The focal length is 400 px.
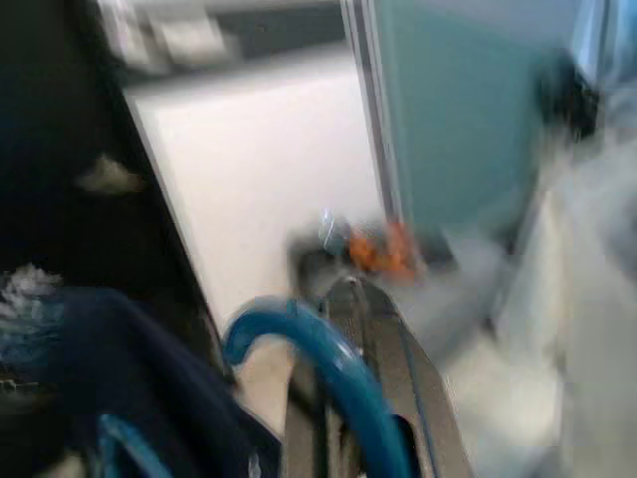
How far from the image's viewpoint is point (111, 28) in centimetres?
93.5

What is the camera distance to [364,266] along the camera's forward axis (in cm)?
120.4

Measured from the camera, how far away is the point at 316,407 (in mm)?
68

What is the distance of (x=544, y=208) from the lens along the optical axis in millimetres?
611

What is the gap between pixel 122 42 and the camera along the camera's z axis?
95.3cm

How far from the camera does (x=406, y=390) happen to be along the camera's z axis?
0.228 feet

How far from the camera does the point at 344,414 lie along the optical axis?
6.5 centimetres

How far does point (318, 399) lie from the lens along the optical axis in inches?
2.69

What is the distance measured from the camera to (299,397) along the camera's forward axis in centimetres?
7.1
